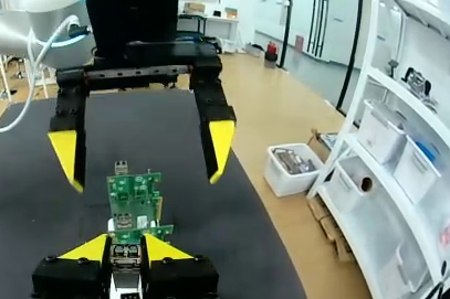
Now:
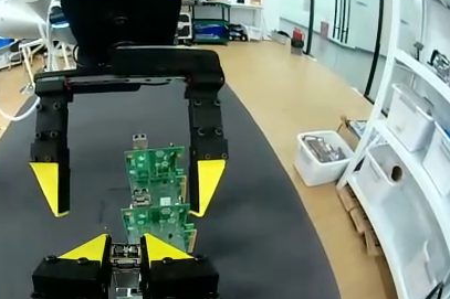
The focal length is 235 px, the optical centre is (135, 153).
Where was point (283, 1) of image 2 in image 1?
[260, 15]
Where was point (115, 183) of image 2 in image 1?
[95, 200]
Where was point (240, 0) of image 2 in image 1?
[216, 13]
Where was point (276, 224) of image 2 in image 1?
[247, 235]
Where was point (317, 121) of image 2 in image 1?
[288, 134]
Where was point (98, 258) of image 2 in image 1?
on the gripper
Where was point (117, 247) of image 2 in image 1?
on the gripper
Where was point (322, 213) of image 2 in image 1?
[292, 222]
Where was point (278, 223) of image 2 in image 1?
[248, 234]
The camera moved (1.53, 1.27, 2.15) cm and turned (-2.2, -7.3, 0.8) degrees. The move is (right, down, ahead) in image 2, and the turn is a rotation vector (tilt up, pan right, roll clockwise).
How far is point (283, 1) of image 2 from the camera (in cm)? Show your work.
Same point in image 1: (260, 15)
Lens distortion: too large to triangulate
Depth by eye ~ 320.7 cm
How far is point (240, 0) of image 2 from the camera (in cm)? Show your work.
Same point in image 1: (216, 13)
Lens distortion: too large to triangulate
Depth by eye ~ 333.2 cm
